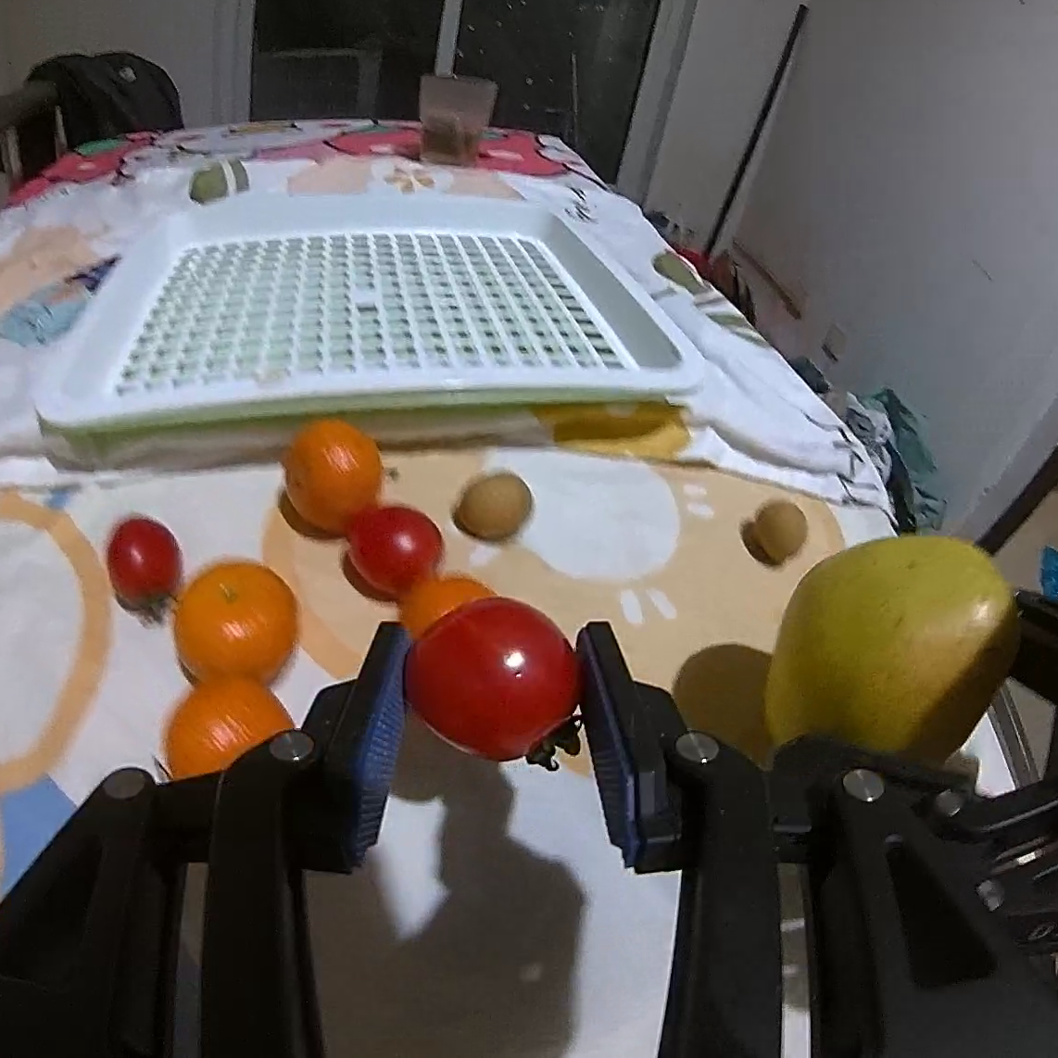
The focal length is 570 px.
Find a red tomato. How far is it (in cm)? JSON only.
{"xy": [492, 674], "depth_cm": 10.0}
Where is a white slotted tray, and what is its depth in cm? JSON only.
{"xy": [250, 307], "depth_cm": 29.4}
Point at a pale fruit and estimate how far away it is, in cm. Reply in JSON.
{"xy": [899, 637], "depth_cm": 10.8}
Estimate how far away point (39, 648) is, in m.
0.152
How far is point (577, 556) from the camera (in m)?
0.223
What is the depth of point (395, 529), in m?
0.188
